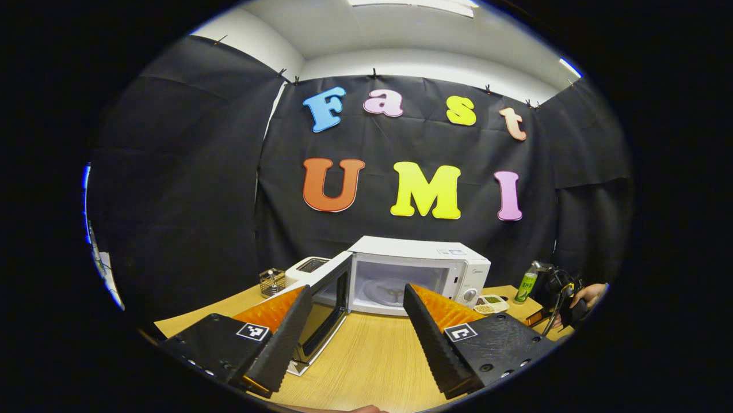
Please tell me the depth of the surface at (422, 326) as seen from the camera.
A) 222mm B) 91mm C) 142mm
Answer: B
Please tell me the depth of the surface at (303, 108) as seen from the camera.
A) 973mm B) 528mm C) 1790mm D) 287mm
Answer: A
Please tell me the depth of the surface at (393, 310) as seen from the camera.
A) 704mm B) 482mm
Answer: B
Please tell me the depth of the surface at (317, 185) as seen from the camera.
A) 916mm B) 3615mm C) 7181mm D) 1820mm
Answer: A
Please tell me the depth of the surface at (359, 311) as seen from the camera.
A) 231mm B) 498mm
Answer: B
